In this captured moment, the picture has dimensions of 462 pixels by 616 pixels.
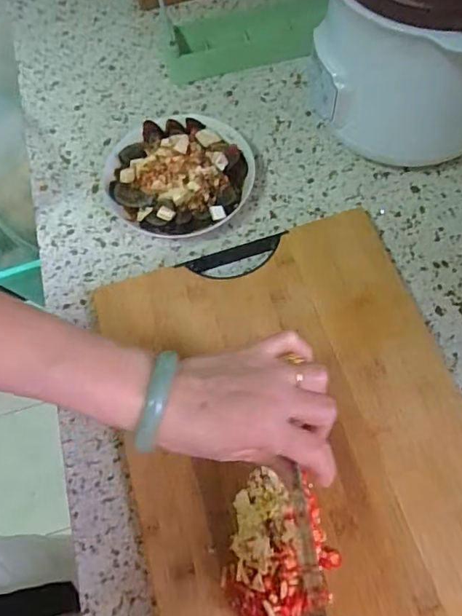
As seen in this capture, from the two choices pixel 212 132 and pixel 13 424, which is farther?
pixel 13 424

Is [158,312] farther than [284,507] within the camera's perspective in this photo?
Yes

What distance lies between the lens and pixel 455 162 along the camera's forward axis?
22.67 inches

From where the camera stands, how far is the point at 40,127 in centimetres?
66.1

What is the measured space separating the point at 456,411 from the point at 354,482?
10.6 cm

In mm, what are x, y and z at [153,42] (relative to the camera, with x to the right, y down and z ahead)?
(-106, -366, 697)

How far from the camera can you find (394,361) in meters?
0.46

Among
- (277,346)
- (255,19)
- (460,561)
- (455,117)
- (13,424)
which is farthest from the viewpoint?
(13,424)

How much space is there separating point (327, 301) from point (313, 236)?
76 millimetres

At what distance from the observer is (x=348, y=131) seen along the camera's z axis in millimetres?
542

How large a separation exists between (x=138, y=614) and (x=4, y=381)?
0.24m

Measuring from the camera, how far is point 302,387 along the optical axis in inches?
13.73

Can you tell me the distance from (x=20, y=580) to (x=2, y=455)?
0.90 metres

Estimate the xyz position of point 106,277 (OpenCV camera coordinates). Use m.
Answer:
(-0.132, -0.034, 0.558)

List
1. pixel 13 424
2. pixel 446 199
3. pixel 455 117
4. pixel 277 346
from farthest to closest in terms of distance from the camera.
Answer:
pixel 13 424
pixel 446 199
pixel 455 117
pixel 277 346

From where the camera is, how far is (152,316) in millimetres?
502

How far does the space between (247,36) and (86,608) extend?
25.38 inches

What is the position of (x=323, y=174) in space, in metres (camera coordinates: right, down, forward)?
(0.107, -0.156, 0.587)

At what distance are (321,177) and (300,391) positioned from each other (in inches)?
12.54

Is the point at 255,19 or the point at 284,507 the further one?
the point at 255,19

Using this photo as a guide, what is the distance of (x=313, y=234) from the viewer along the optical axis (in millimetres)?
530

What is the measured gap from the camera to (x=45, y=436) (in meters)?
1.31

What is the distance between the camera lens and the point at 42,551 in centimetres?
55.3
